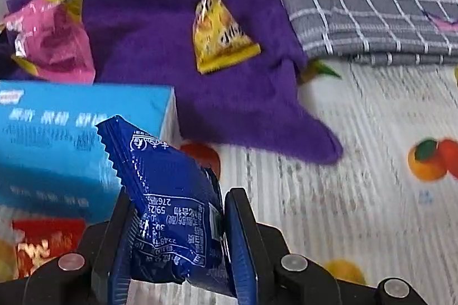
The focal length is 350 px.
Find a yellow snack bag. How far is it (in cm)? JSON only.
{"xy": [221, 37], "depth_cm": 33.1}
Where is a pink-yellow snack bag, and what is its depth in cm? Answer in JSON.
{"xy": [51, 37], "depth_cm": 32.3}
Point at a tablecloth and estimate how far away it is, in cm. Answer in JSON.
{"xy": [428, 233], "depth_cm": 20.0}
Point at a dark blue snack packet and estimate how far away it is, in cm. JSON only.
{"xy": [171, 194], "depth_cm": 9.6}
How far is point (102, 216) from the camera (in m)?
0.224
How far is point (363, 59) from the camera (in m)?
0.330
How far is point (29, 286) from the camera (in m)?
0.066
